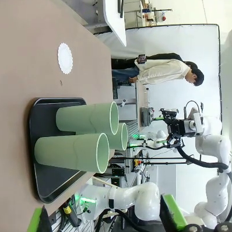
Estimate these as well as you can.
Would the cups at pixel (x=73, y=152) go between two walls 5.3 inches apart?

Yes.

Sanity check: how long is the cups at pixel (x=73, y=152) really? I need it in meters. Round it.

About 0.17 meters.

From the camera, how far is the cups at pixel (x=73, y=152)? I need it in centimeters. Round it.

About 42 centimeters.

